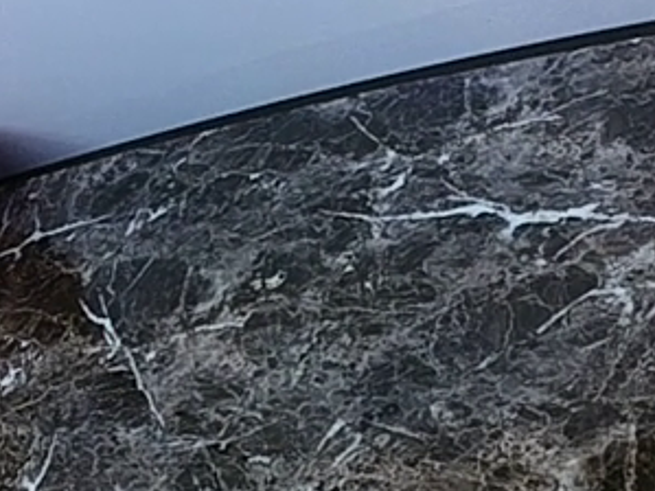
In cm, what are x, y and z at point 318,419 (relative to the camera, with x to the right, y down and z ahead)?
(-0.5, 10.5, 44.3)

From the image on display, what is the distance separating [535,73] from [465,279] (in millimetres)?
172

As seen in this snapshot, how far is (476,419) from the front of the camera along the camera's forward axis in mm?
397

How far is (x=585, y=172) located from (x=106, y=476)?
1.246 ft

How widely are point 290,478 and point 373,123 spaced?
0.27m

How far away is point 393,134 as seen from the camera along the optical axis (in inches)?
21.71

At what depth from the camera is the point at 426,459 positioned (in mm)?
398

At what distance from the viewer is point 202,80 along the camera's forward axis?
2.173 ft

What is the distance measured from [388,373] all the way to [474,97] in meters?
0.22

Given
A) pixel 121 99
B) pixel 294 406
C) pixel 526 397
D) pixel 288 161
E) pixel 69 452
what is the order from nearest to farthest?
pixel 526 397 → pixel 294 406 → pixel 69 452 → pixel 288 161 → pixel 121 99

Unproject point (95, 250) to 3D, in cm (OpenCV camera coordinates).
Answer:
(-20.5, 0.5, 64.1)

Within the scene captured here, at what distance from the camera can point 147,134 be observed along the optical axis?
28.96 inches

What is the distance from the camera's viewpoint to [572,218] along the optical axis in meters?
0.44

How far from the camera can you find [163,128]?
72.4 centimetres

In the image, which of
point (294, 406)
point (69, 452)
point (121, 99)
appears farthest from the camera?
point (121, 99)

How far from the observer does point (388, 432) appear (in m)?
0.42

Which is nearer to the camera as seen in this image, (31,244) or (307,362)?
(307,362)

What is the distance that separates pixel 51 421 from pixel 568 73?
18.33 inches

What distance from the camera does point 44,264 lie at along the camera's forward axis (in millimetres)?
668

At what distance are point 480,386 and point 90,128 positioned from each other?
1.680 ft

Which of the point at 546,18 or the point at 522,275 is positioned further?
the point at 546,18

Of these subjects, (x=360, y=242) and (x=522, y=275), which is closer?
(x=522, y=275)

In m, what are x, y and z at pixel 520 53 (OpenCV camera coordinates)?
(0.146, -0.144, 0.542)
